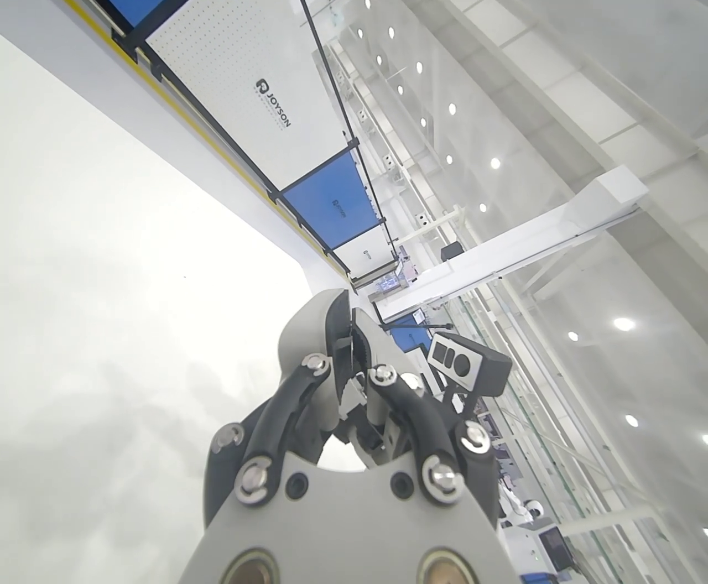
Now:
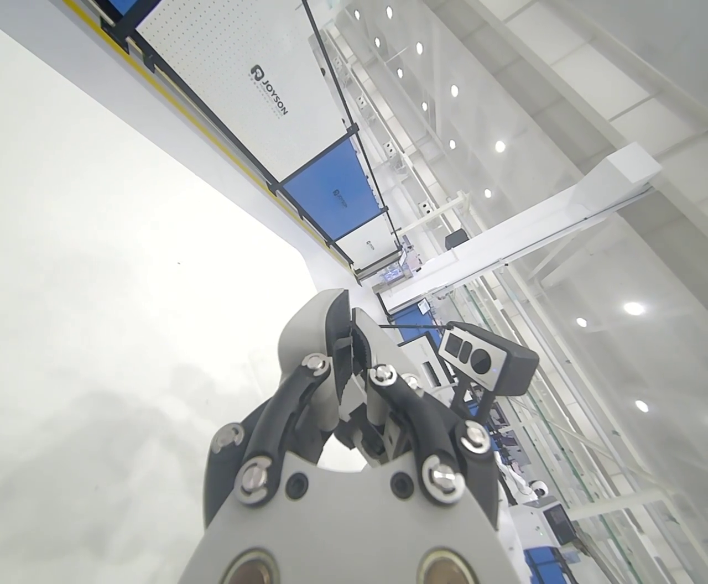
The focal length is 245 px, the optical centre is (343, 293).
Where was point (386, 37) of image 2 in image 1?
[388, 56]
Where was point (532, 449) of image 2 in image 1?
[525, 463]
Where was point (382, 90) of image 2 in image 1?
[382, 105]
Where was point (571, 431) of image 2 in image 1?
[563, 445]
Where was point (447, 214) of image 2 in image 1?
[443, 226]
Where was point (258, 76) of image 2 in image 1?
[262, 89]
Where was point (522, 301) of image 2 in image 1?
[515, 314]
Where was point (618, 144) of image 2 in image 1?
[607, 165]
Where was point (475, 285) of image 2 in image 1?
[470, 297]
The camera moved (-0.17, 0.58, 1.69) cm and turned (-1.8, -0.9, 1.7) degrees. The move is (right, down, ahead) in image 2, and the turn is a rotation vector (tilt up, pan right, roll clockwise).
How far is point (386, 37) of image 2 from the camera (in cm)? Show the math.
Same point in image 1: (388, 56)
Lens distortion: small
Corrected for the turn = (388, 56) rotated by (1.8, 0.9, -1.7) degrees = (386, 39)
Shift in y = 39 - 37 = 2 px, too small to triangulate
Depth by eye ≈ 441.2 cm
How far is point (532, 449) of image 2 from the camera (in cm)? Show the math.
Same point in image 1: (525, 463)
Lens distortion: small
Corrected for the turn = (525, 463) rotated by (1.8, 0.9, -1.7) degrees = (532, 448)
Shift in y = 448 - 449 = -1 px, too small to triangulate
Depth by eye ≈ 413.4 cm
